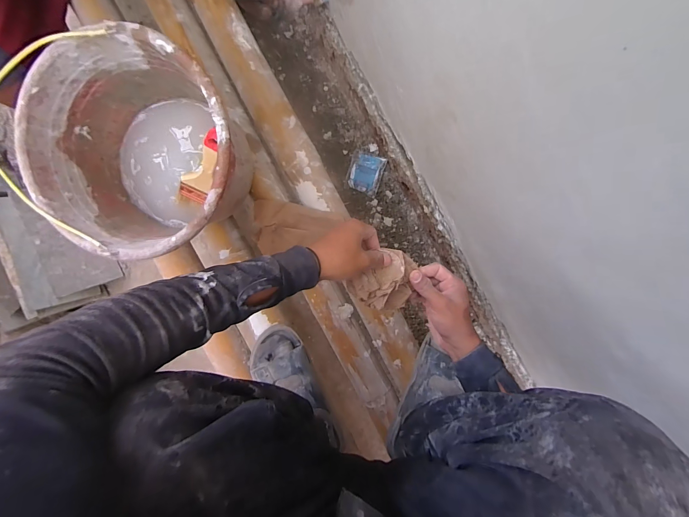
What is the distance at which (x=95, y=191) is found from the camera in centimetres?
49.2

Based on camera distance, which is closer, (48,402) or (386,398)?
(48,402)

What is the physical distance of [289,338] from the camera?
59.9cm

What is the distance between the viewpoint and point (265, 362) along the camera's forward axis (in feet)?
1.884

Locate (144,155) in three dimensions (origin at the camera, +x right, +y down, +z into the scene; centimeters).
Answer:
(-32.5, -16.6, 52.8)

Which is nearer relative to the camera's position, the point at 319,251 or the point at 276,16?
the point at 319,251

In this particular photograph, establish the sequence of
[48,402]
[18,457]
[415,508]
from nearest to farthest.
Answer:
[18,457] → [48,402] → [415,508]

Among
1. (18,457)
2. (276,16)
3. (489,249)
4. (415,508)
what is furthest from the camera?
(276,16)

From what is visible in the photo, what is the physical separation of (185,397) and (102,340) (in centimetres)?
7.1

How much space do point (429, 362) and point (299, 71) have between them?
2.575 ft

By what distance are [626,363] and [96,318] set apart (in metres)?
0.451

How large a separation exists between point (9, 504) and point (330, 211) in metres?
0.484

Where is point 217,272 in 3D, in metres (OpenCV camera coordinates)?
(-0.115, 0.012, 0.294)

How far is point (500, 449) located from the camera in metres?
0.226

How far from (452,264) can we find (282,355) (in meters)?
0.427

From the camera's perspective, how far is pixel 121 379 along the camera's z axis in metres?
0.226

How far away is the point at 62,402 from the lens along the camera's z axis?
7.26 inches

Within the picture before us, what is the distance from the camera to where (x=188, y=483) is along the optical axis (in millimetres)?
210

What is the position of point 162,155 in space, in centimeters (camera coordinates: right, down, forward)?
(-29.6, -16.7, 53.1)

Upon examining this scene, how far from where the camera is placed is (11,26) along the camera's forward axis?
496mm

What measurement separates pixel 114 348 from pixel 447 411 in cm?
33.2

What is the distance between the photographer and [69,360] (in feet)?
0.665

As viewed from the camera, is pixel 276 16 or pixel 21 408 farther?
pixel 276 16
